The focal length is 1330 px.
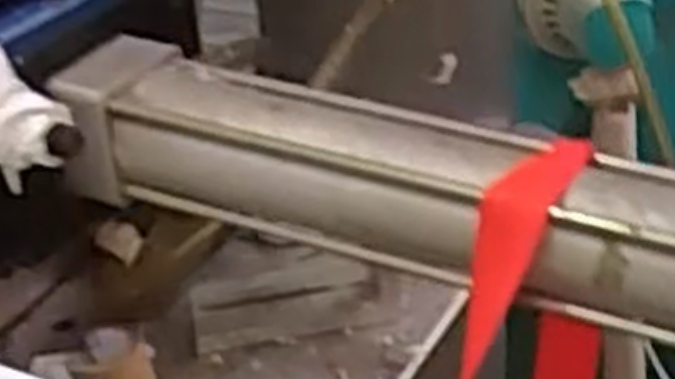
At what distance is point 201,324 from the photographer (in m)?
0.642

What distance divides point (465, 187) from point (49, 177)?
0.572 ft

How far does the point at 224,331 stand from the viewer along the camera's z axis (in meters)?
0.641

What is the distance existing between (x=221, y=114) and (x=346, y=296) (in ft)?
0.624

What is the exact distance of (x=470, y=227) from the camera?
0.438 metres

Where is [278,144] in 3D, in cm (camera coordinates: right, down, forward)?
(-2.0, -1.6, 47.0)

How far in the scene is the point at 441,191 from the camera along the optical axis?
0.438 m

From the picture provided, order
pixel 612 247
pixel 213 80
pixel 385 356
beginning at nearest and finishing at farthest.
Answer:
1. pixel 612 247
2. pixel 213 80
3. pixel 385 356

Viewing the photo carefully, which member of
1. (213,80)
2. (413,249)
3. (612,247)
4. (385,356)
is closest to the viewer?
(612,247)

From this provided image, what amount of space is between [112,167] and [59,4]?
0.063 m

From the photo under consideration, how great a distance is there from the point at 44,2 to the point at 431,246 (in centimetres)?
17.4

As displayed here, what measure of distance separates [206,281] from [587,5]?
0.382 metres

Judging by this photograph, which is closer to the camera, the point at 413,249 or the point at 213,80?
the point at 413,249

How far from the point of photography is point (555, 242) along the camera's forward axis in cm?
42.4

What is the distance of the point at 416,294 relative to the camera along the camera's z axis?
65.5cm

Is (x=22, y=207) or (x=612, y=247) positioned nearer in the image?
(x=612, y=247)

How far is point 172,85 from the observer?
1.653 feet

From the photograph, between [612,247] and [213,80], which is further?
[213,80]

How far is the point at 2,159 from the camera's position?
46.7 centimetres

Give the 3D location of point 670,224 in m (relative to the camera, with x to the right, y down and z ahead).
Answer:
(0.103, 0.011, 0.406)

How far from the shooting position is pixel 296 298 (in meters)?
0.656

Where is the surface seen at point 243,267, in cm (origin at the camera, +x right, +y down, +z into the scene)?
(-4.9, 4.1, 69.2)

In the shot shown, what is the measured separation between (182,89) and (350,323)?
0.600 ft
